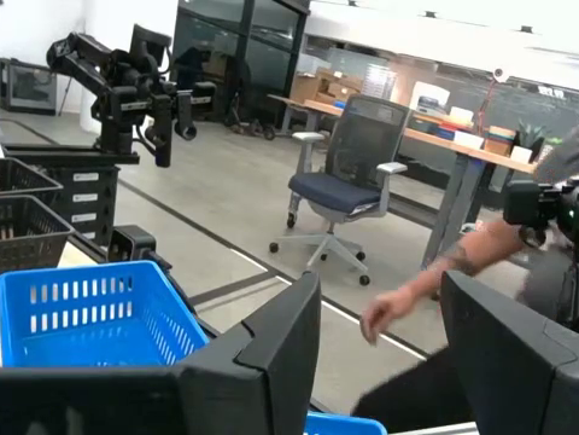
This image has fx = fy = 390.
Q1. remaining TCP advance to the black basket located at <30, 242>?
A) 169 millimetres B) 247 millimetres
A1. B)

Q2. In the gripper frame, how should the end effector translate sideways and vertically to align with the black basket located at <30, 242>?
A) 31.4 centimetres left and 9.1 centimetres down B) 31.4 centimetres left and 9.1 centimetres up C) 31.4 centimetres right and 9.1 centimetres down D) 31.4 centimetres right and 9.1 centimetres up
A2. A)

